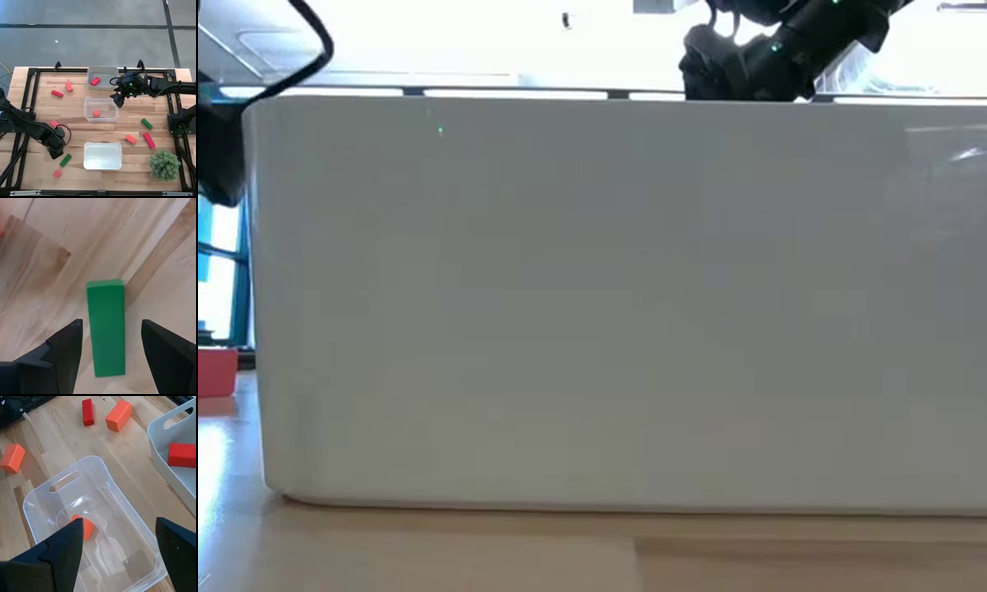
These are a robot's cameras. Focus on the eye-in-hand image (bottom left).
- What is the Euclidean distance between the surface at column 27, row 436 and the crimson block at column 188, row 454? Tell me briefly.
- Best guess: 38.2 cm.
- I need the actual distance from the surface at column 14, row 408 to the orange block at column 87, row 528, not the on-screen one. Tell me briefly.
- Close to 40.1 cm.
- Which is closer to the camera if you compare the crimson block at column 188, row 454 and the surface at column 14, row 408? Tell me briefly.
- The crimson block at column 188, row 454 is nearer the lens.
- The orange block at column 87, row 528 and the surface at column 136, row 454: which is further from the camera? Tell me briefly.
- The surface at column 136, row 454 lies farther out.
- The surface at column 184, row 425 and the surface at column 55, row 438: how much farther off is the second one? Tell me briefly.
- 12.5 cm behind.
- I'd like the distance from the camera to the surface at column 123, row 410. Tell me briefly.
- 37.5 cm from the camera.
